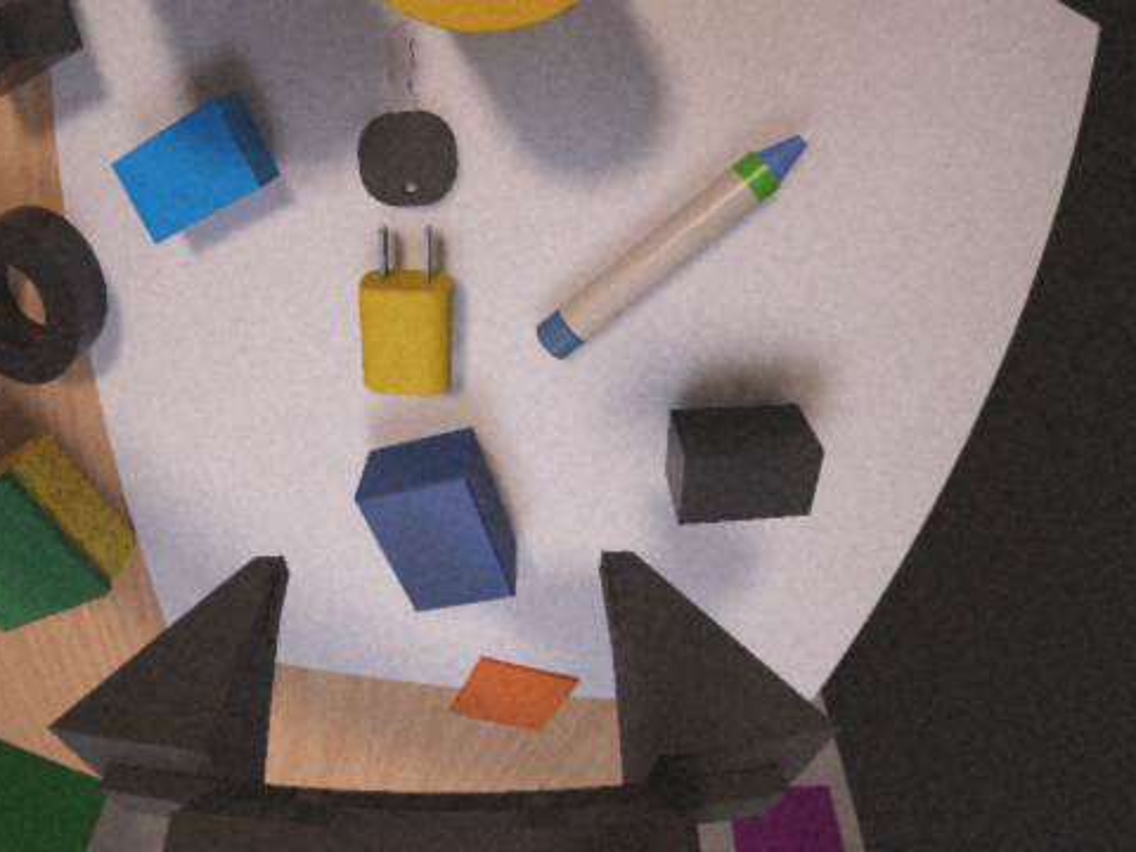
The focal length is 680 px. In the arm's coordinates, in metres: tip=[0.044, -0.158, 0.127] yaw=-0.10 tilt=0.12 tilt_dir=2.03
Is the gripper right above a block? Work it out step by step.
Block: pixel (439, 521)
Going straight down, the gripper lands at: (471, 360)
Error right in the picture: about -0.010 m
Error up in the picture: about -0.043 m
Picture right, in the arm's axes = (cos(yaw), sin(yaw)) = (cos(-0.10), sin(-0.10)) = (0.995, -0.100)
Picture up, in the arm's axes = (-sin(yaw), cos(yaw)) = (0.100, 0.995)
Move = error right * picture right + error up * picture up = -0.010 * (0.995, -0.100) + (-0.043) * (0.100, 0.995) = (-0.014, -0.042) m
Target = tip + move = (0.044, -0.158) + (-0.014, -0.042) = (0.030, -0.200) m
Length of the move = sqrt((-0.014)^2 + (-0.042)^2) = 0.044 m
Lined up (within 0.02 m)? 0.044 >= 0.02, so no
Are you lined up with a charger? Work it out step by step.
Charger: pixel (405, 325)
Going straight down, the gripper lands at: (471, 360)
Error right in the picture: about -0.017 m
Error up in the picture: about 0.020 m
Picture right, in the arm's axes = (cos(yaw), sin(yaw)) = (cos(-0.10), sin(-0.10)) = (0.995, -0.100)
Picture up, in the arm's axes = (-sin(yaw), cos(yaw)) = (0.100, 0.995)
Move = error right * picture right + error up * picture up = -0.017 * (0.995, -0.100) + 0.020 * (0.100, 0.995) = (-0.015, 0.022) m
Target = tip + move = (0.044, -0.158) + (-0.015, 0.022) = (0.029, -0.136) m
Length of the move = sqrt((-0.015)^2 + 0.022^2) = 0.027 m
Lined up (within 0.02 m)? 0.027 >= 0.02, so no
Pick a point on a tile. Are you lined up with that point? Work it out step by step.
Tile: pixel (512, 694)
Going straight down, the gripper lands at: (471, 360)
Error right in the picture: about 0.014 m
Error up in the picture: about -0.179 m
Picture right, in the arm's axes = (cos(yaw), sin(yaw)) = (cos(-0.10), sin(-0.10)) = (0.995, -0.100)
Picture up, in the arm's axes = (-sin(yaw), cos(yaw)) = (0.100, 0.995)
Move = error right * picture right + error up * picture up = 0.014 * (0.995, -0.100) + (-0.179) * (0.100, 0.995) = (-0.004, -0.180) m
Target = tip + move = (0.044, -0.158) + (-0.004, -0.180) = (0.040, -0.338) m
Length of the move = sqrt((-0.004)^2 + (-0.180)^2) = 0.180 m
Lined up (within 0.02 m)? 0.180 >= 0.02, so no
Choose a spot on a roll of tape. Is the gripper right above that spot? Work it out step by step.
Roll of tape: pixel (53, 273)
Going straight down, the gripper lands at: (471, 360)
Error right in the picture: about -0.132 m
Error up in the picture: about 0.044 m
Picture right, in the arm's axes = (cos(yaw), sin(yaw)) = (cos(-0.10), sin(-0.10)) = (0.995, -0.100)
Picture up, in the arm's axes = (-sin(yaw), cos(yaw)) = (0.100, 0.995)
Move = error right * picture right + error up * picture up = -0.132 * (0.995, -0.100) + 0.044 * (0.100, 0.995) = (-0.127, 0.057) m
Target = tip + move = (0.044, -0.158) + (-0.127, 0.057) = (-0.083, -0.101) m
Length of the move = sqrt((-0.127)^2 + 0.057^2) = 0.139 m
Lined up (within 0.02 m)? 0.139 >= 0.02, so no
